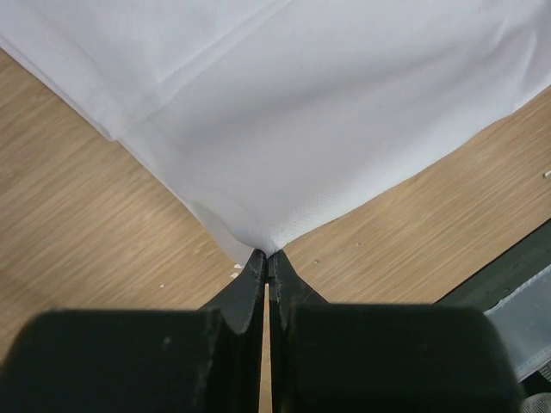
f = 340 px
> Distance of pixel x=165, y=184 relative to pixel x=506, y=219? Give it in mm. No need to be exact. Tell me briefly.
That's roughly 402 mm.
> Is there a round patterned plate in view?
No
